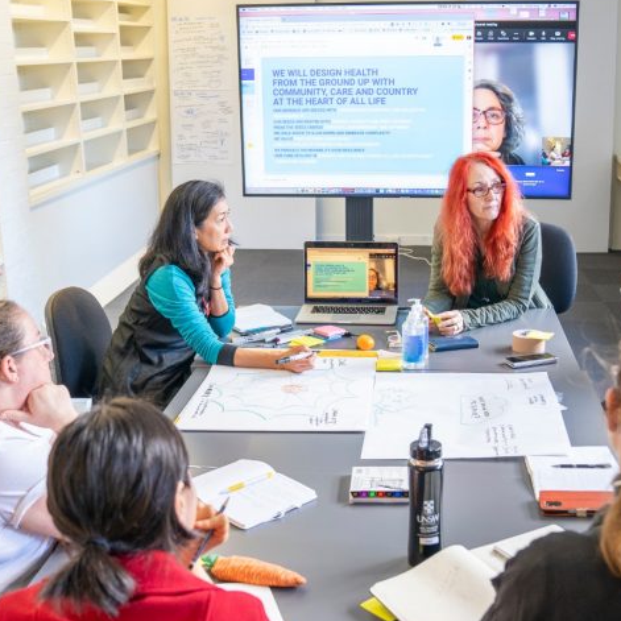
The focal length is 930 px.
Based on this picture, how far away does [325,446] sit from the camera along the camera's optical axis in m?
2.10

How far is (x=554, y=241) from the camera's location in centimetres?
356

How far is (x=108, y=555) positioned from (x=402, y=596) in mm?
529

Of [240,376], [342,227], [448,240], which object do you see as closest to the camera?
[240,376]

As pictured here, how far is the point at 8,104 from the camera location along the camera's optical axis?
479 centimetres

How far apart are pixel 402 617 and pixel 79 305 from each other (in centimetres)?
172

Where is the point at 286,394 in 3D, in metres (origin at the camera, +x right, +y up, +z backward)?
(-0.06, -0.22, -2.41)

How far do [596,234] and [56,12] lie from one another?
161 inches

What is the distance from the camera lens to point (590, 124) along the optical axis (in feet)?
22.4

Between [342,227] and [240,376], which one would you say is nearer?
[240,376]

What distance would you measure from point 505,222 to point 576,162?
4.04 m

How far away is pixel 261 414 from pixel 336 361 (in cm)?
43

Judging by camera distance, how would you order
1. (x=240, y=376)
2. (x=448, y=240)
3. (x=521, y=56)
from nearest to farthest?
(x=240, y=376) → (x=448, y=240) → (x=521, y=56)

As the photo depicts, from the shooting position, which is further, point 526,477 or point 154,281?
point 154,281

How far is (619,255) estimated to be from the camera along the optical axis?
22.9ft

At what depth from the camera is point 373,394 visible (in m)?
2.38

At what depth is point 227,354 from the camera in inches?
104

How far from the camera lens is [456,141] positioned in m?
3.58

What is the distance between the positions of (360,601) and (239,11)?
2.68 metres

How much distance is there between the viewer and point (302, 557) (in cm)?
162

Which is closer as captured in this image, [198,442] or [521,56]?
[198,442]

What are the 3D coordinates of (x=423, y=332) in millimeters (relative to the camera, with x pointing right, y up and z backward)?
(319, -63, -2586)

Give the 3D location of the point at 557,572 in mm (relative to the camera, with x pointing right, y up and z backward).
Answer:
(283, -301, -1035)
